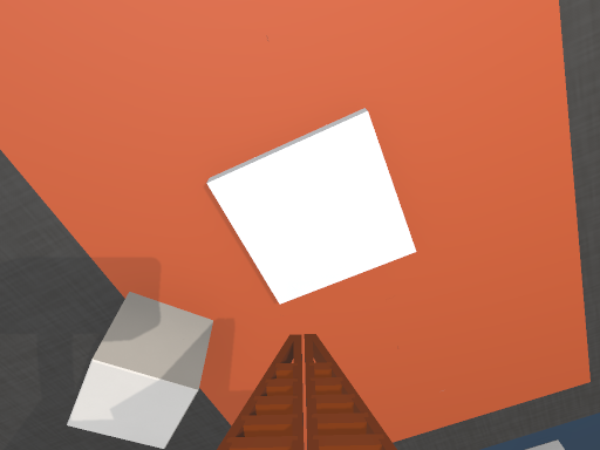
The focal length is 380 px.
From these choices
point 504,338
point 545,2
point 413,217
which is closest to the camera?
point 545,2

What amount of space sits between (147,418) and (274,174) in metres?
0.149

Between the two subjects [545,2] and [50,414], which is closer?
[545,2]

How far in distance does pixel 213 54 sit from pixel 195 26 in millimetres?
13

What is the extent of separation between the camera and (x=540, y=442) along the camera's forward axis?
182.3cm

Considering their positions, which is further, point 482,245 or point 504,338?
point 504,338

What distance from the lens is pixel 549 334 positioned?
0.269m

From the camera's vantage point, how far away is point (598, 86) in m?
0.190

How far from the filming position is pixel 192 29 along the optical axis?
0.169 metres

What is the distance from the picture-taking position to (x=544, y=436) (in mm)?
1802

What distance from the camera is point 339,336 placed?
25.9cm

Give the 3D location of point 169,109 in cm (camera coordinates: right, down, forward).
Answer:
(-6.3, -5.6, 18.4)

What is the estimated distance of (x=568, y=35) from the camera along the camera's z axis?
178 millimetres

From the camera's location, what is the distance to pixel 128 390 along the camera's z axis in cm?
19.5

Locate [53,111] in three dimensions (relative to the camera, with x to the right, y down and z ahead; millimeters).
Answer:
(-118, -54, 182)

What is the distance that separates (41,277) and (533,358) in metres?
0.335

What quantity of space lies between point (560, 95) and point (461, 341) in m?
0.166
